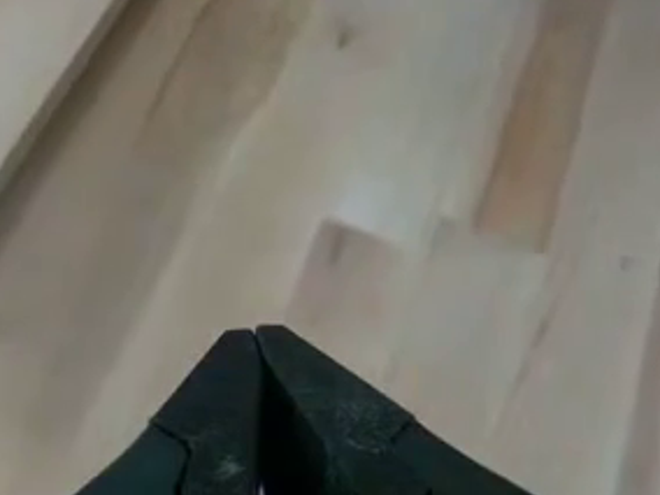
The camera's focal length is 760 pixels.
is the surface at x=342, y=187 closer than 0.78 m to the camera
Yes
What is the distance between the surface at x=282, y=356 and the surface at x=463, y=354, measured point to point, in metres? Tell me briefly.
0.220 m
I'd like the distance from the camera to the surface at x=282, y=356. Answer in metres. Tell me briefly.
It's 0.094 m away.
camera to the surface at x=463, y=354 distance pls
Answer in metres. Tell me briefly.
Roughly 0.305 m from the viewpoint.
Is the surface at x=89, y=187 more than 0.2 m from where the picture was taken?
Yes
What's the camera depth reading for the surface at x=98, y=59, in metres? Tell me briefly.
Somewhere near 0.339 m.
